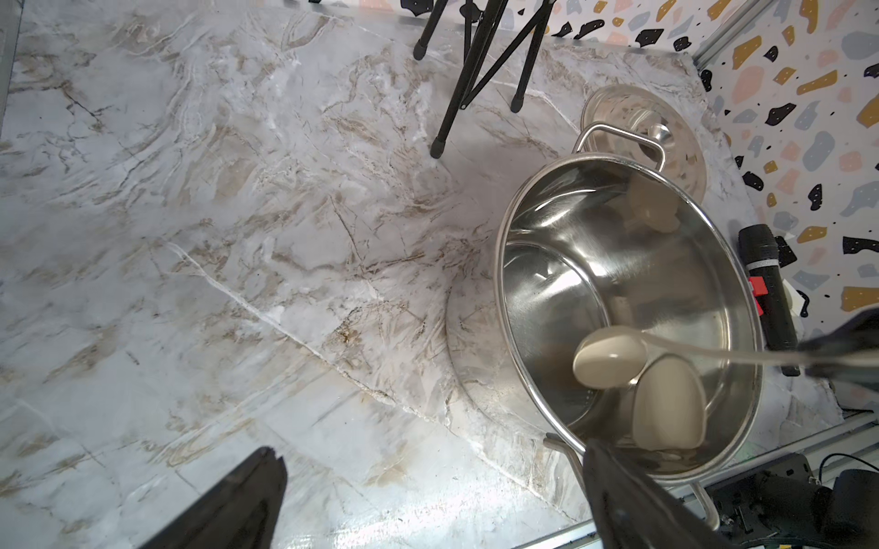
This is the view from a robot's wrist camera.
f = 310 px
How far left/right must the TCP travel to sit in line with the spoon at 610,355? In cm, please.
From here, 16.6 cm to the right.
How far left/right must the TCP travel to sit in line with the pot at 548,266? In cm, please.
From here, 16.4 cm to the right.
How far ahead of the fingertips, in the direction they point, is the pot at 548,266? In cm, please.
About 34.4 cm, forward only.
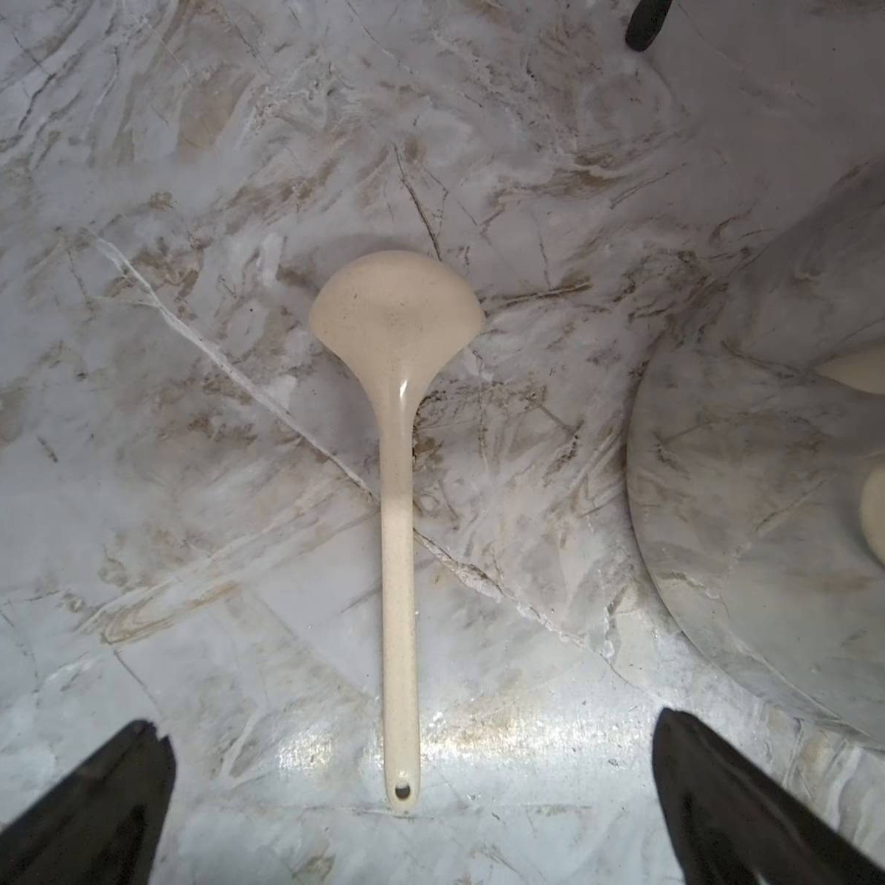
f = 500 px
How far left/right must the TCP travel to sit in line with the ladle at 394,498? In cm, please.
From here, 0.9 cm to the left.
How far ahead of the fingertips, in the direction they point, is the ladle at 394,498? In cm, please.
About 14.4 cm, forward only.
